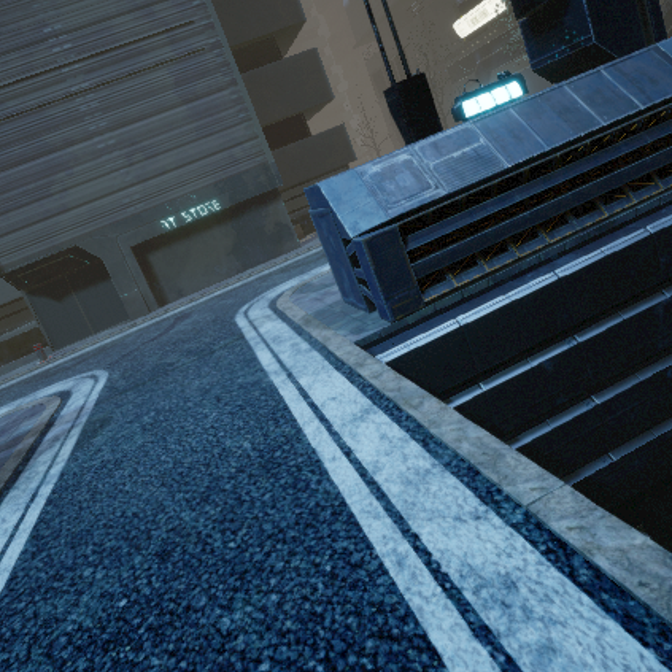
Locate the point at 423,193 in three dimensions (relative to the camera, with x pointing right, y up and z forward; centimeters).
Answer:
(113, 190, 665)

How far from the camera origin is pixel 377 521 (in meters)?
3.35

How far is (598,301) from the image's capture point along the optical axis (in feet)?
23.1

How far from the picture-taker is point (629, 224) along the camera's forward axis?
746 centimetres

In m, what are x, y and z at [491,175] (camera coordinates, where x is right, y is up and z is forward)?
(2.05, 2.16, 6.80)

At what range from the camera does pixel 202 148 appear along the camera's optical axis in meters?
15.3

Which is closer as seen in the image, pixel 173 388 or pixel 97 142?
pixel 173 388

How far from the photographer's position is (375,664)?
2.48m

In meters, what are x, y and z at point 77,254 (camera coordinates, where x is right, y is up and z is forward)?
(-8.17, 2.57, 15.23)

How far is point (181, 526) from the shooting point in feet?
13.4

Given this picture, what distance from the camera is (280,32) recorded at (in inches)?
724

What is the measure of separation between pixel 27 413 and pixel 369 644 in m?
9.22

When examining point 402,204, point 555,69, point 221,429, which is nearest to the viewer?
point 221,429

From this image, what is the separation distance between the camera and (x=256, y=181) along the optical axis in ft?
52.6

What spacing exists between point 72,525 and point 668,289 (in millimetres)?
7935

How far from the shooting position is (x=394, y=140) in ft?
162

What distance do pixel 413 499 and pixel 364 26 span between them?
166 ft

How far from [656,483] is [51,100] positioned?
16915 millimetres

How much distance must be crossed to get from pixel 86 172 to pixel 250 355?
417 inches

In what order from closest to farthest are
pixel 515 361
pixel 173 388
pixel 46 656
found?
pixel 46 656
pixel 515 361
pixel 173 388

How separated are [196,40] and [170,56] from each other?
934 mm

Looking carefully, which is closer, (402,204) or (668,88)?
(402,204)
